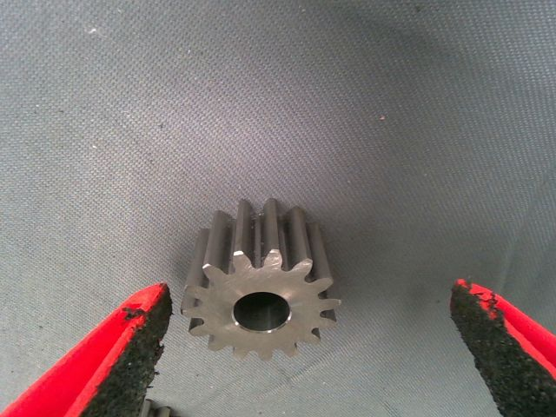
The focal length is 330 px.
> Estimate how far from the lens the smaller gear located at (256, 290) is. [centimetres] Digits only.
8.3
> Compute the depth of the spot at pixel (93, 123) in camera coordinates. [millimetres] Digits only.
84
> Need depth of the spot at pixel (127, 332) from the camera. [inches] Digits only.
2.9
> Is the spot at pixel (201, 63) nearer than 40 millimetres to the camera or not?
no
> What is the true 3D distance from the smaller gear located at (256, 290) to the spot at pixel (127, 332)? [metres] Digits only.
0.031
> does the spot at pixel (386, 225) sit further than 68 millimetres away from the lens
yes
